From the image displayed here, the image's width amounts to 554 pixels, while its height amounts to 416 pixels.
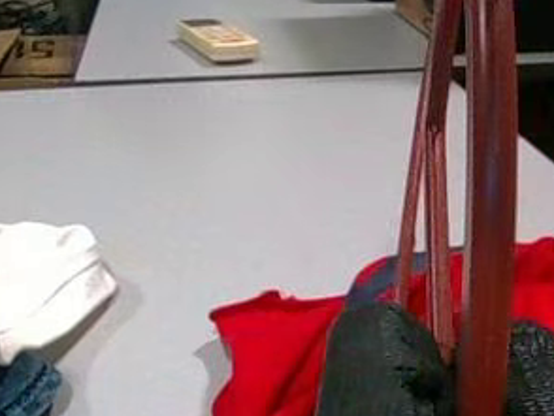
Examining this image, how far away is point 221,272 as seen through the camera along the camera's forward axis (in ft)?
1.294

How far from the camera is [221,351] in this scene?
333 mm

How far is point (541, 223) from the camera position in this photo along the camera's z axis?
1.452 ft

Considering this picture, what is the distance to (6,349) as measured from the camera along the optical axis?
30.1 centimetres

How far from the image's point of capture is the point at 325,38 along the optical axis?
857 mm

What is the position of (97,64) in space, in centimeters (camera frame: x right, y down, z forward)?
(-17.3, -13.8, 79.6)

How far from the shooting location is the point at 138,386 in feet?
1.022

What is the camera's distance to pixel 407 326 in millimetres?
76

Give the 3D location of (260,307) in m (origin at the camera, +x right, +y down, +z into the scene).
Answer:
(-0.006, 0.043, 0.325)

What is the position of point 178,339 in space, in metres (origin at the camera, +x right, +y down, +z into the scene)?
(-0.043, 0.059, 0.342)

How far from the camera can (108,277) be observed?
38.3 centimetres

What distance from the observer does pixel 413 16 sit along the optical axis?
35.42 inches

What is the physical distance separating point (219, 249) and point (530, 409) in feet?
1.170
